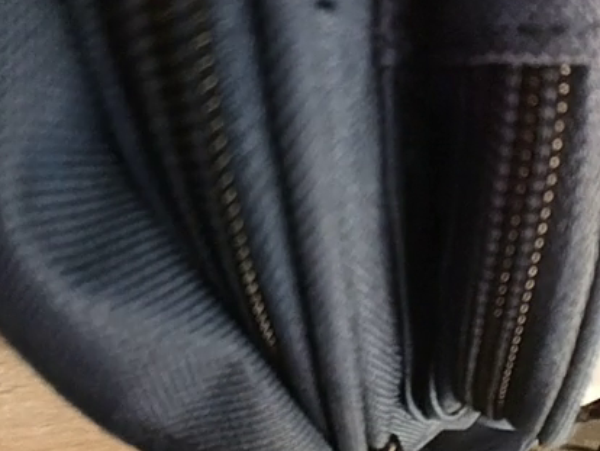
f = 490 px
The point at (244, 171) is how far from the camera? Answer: 6.0 centimeters
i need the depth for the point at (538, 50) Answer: 5.3 centimeters
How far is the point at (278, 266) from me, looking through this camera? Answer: 6.4 centimeters
